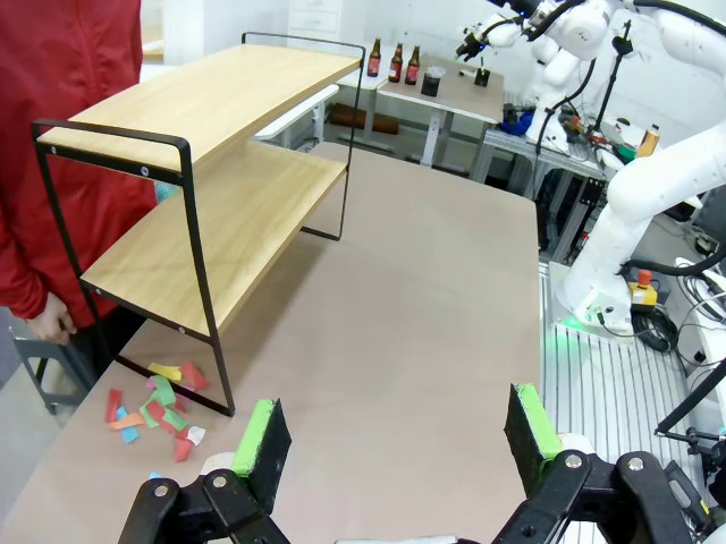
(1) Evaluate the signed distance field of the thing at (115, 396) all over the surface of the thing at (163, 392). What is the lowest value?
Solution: 0.049 metres
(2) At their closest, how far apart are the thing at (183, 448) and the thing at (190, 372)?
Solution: 0.078 metres
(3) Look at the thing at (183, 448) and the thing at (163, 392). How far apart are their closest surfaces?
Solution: 0.054 metres
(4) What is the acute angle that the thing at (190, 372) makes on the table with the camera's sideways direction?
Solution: 41°
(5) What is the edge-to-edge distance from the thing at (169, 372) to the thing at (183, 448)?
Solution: 0.092 metres
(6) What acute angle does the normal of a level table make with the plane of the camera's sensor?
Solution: 42°
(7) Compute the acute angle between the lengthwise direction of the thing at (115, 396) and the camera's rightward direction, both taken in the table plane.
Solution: 88°
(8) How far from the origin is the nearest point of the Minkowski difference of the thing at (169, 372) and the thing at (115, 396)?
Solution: 0.056 metres
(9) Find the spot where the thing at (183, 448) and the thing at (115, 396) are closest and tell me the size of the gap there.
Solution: 0.094 metres
